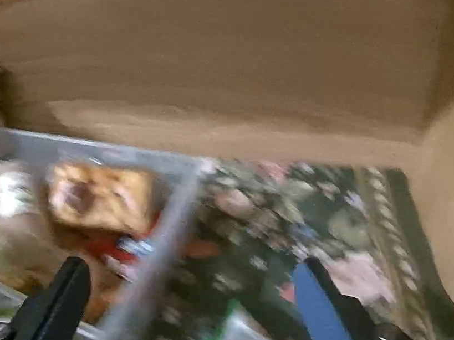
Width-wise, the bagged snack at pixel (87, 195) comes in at 46 millimetres.
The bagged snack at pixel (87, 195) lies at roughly 236 millimetres from the camera.
